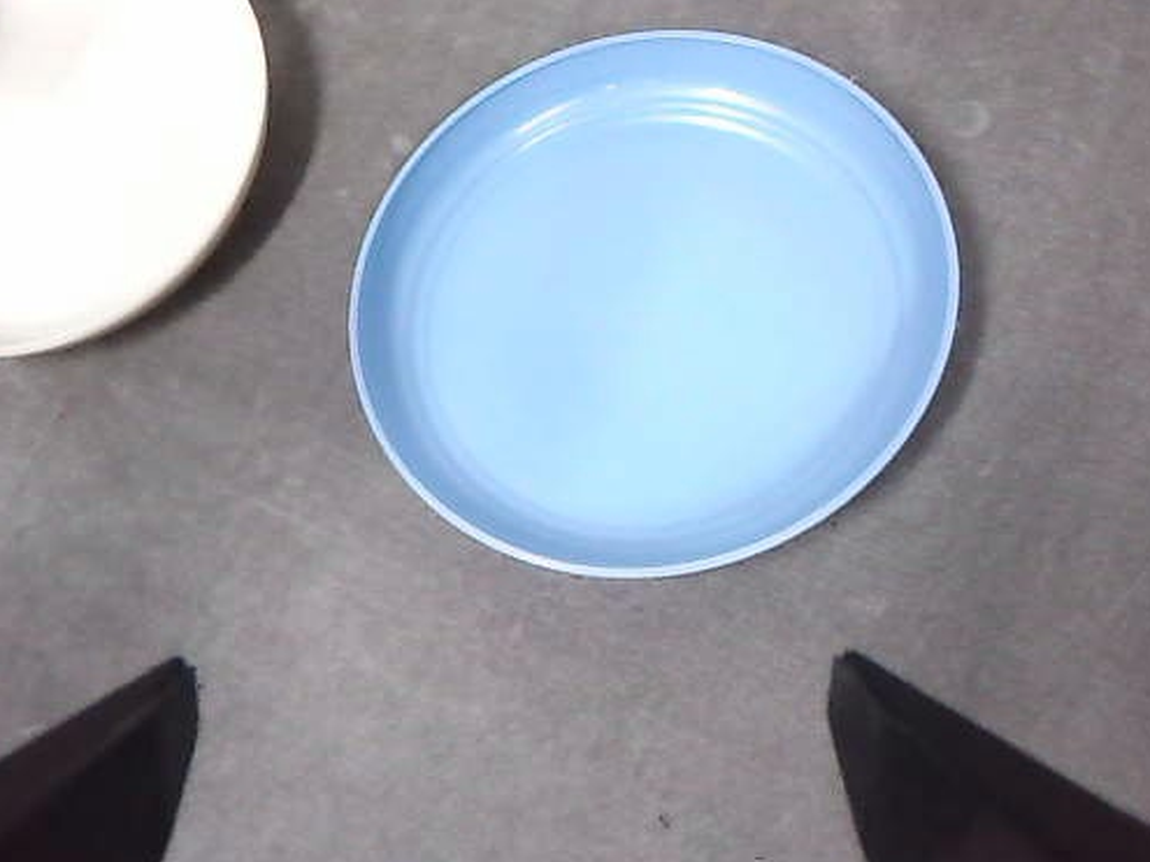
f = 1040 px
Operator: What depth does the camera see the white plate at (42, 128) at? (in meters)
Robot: About 0.450 m from the camera.
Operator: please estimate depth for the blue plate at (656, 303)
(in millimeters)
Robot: Approximately 370 mm.
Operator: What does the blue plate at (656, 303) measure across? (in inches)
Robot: I'd say 7.9 in.
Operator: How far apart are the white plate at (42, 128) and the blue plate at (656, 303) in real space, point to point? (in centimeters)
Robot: About 27.7 cm apart.
